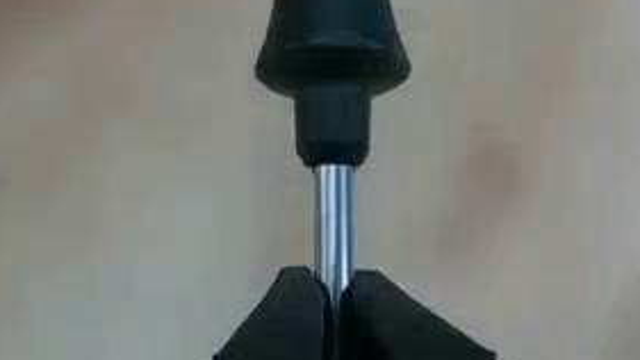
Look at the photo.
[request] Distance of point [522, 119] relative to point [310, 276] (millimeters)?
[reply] I'd say 92 millimeters.
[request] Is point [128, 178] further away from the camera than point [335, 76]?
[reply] Yes
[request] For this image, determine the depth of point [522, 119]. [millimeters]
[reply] The camera is 174 millimeters from point [522, 119].
